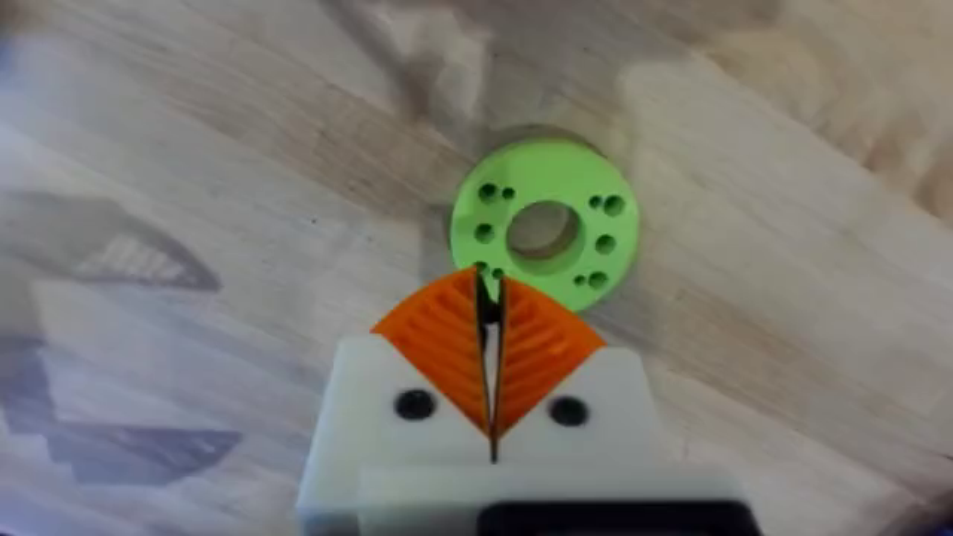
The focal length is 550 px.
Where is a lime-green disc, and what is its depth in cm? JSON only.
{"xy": [541, 170], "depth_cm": 23.6}
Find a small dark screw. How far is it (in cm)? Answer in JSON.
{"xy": [414, 404], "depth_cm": 14.3}
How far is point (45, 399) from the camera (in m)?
0.302
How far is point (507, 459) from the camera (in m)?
0.125
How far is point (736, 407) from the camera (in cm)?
32.4
